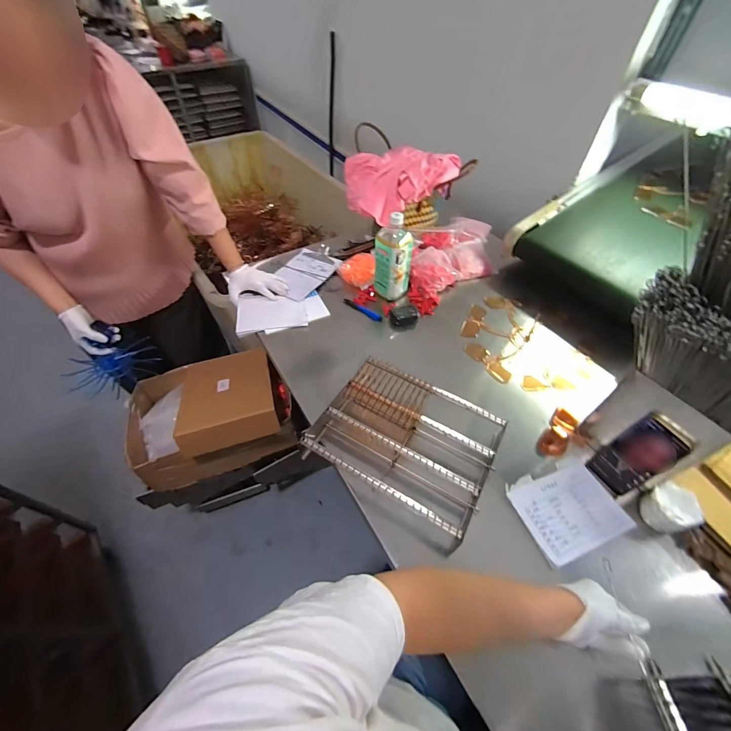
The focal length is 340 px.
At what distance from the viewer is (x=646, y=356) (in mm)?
527

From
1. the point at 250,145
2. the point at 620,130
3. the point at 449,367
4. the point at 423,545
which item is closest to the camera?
the point at 423,545

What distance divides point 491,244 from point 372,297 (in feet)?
1.624

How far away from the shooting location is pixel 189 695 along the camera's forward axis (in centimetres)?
17.4

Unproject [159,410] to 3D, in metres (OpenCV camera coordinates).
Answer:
(-0.652, 0.143, 1.087)

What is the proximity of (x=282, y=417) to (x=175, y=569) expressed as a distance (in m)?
0.792

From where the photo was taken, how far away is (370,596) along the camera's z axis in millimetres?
334

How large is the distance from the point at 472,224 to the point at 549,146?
0.389m

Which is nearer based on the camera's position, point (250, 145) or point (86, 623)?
point (86, 623)

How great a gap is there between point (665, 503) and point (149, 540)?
5.099ft

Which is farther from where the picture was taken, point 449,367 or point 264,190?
point 264,190

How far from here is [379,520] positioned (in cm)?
64.4

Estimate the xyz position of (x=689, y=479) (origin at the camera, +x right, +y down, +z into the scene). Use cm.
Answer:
(59.8, 21.0, 63.4)

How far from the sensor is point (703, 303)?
45.4 centimetres

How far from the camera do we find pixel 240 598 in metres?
1.240

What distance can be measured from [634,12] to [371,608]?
4.553 feet

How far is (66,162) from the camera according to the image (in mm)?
706

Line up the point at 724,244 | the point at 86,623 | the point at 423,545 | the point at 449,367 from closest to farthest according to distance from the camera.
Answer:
the point at 724,244
the point at 423,545
the point at 449,367
the point at 86,623

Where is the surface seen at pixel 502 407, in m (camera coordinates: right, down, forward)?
(0.299, 0.091, 0.750)

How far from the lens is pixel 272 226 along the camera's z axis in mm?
1541

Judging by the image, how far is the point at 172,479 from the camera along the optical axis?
101.2 cm

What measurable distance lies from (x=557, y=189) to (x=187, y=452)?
1397 mm

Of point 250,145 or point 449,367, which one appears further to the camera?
point 250,145
